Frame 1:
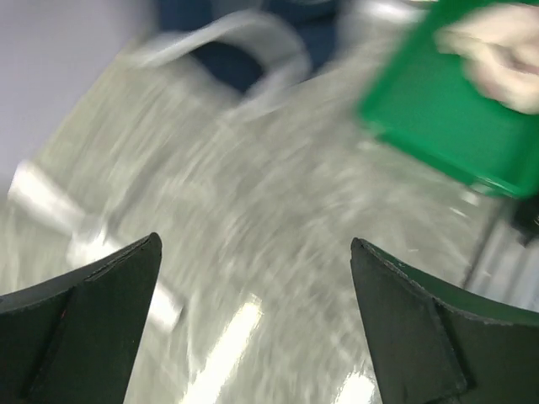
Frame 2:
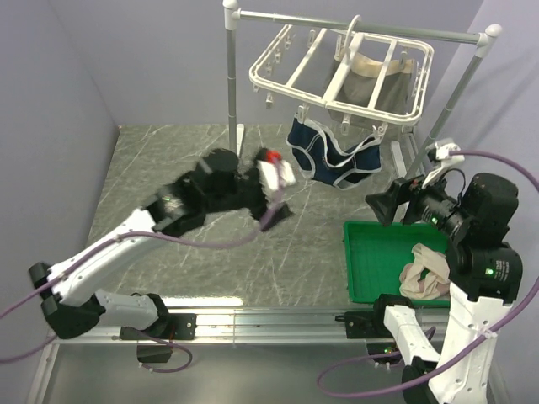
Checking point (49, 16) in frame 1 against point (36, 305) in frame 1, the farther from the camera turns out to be point (49, 16) in frame 1.
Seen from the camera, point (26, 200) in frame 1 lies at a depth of 556 millimetres.
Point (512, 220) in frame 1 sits 447 millimetres from the camera.
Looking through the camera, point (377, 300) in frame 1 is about 113 millimetres away.
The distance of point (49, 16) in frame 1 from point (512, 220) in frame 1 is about 755 millimetres.
